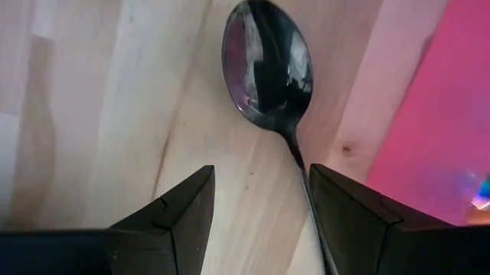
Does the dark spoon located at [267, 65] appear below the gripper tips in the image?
no
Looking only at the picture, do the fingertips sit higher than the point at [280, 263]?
yes
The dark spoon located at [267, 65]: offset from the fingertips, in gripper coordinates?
right: 0.1 centimeters, up: 4.6 centimeters and forward: 3.3 centimeters
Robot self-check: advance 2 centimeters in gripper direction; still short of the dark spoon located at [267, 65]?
yes
